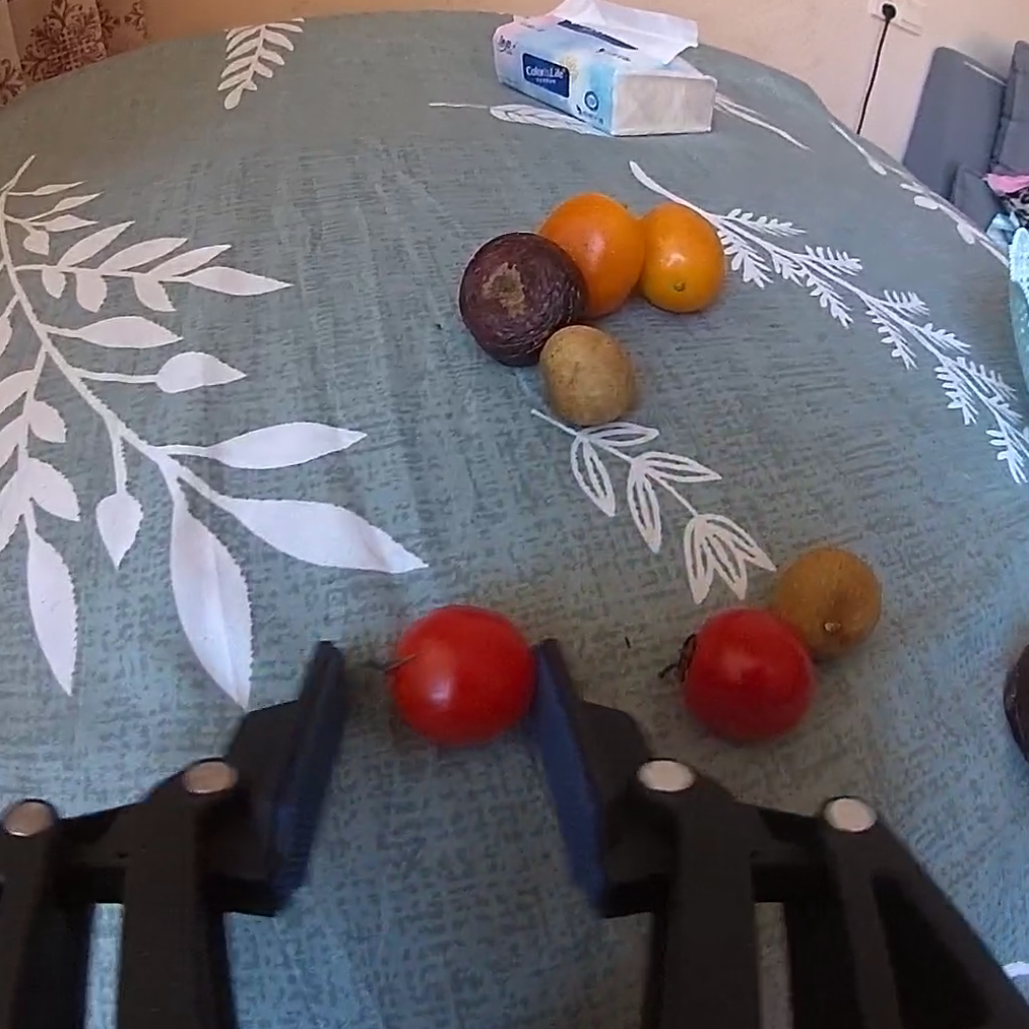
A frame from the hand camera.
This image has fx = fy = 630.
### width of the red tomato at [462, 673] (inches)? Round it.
about 1 inch

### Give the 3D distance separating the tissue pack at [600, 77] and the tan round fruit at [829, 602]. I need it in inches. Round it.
about 12 inches

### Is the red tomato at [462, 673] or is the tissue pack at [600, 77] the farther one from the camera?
the tissue pack

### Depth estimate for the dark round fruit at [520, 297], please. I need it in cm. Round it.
about 17 centimeters

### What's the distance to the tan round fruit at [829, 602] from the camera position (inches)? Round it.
about 5 inches

